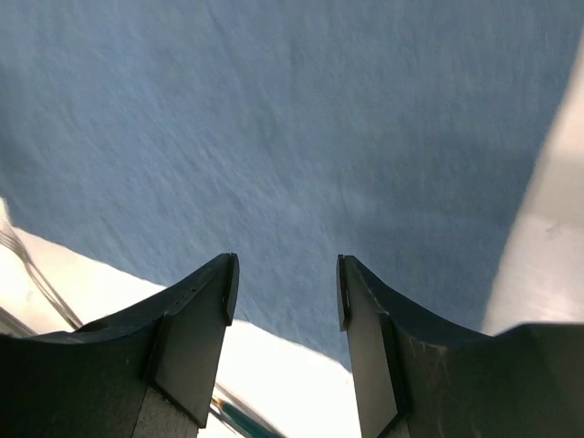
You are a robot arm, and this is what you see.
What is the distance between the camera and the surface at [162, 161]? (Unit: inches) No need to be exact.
The depth of the surface at [162, 161] is 10 inches.
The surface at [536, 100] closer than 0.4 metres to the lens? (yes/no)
Yes
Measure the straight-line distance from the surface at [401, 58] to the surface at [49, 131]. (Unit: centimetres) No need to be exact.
The Euclidean distance from the surface at [401, 58] to the surface at [49, 131] measures 30 centimetres.
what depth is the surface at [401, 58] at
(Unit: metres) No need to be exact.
Seen from the camera, the surface at [401, 58] lies at a depth of 0.16 metres.
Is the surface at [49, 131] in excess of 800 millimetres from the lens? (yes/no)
No
